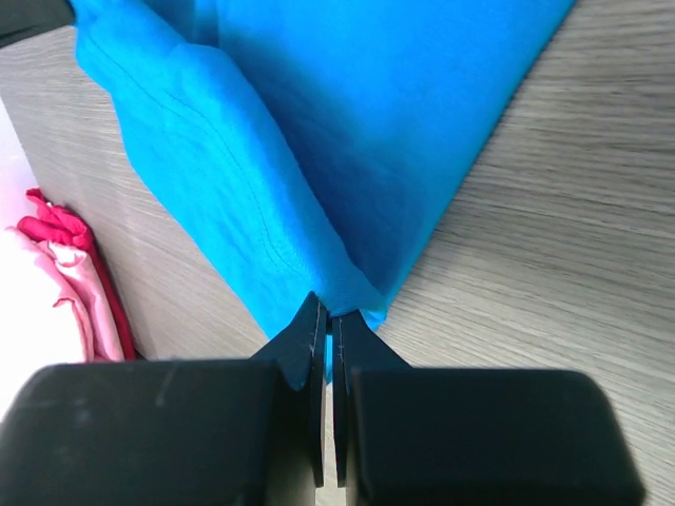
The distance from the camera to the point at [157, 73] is 17.6 cm.
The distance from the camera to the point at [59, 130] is 44.0 cm.
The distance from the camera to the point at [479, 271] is 15.4 cm.
